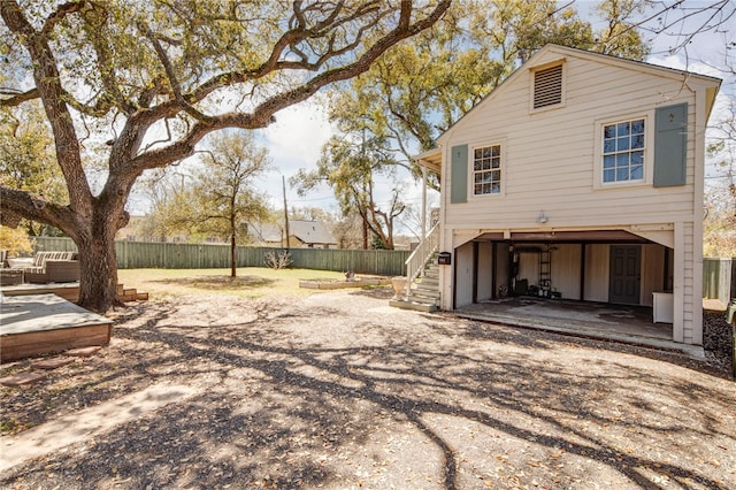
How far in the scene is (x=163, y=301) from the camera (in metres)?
10.2

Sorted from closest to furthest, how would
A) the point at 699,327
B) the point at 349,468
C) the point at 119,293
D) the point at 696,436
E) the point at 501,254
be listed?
the point at 349,468, the point at 696,436, the point at 699,327, the point at 119,293, the point at 501,254

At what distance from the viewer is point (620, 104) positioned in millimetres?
7258

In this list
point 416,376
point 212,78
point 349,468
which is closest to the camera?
point 349,468

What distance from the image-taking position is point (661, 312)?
820cm

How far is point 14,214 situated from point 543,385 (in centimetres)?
1051

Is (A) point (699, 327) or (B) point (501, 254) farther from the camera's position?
(B) point (501, 254)

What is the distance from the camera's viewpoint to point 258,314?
889 cm

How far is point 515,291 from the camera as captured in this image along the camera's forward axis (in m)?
12.9

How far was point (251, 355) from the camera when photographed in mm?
5562

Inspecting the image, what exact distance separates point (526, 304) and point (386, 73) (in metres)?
10.1

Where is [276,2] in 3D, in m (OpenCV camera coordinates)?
(-2.15, -5.68, 8.21)

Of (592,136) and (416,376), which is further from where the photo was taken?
(592,136)

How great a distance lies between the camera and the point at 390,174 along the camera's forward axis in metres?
19.7

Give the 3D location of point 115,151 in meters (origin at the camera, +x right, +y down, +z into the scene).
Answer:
(-6.05, -2.25, 8.38)

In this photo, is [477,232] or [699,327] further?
[477,232]

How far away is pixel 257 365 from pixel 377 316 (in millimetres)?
4185

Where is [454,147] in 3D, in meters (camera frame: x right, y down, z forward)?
(2.38, -2.66, 9.58)

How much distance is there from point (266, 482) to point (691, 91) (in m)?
9.06

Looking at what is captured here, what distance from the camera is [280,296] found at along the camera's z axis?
12188mm

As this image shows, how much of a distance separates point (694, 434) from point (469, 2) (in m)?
14.2

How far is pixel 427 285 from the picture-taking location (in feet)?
34.0

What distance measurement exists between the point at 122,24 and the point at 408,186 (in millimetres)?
20556
